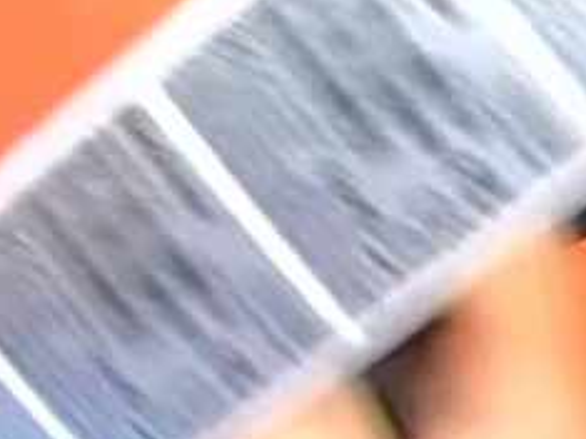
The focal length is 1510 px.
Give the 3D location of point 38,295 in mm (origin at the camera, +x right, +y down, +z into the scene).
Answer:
(-31, 9, 185)

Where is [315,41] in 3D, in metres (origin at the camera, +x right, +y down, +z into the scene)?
(0.003, -0.021, 0.176)

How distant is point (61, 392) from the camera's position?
189 mm

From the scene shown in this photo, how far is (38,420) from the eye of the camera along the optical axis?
0.623ft

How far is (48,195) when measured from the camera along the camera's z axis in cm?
18.3

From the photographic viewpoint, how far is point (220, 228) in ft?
0.594

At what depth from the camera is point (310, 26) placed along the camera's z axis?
17.5cm

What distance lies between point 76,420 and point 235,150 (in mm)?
41

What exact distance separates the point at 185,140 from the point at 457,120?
0.032m

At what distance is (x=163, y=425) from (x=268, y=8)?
0.053 m

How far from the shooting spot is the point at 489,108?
175 mm

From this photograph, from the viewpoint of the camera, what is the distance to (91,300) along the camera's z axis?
18.5 cm

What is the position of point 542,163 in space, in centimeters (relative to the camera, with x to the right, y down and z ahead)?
(2.8, -0.7, 17.6)

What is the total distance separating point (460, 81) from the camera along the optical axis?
175 millimetres

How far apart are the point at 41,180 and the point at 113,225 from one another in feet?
0.035

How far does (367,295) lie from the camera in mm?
182

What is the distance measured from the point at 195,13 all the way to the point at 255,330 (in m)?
0.039
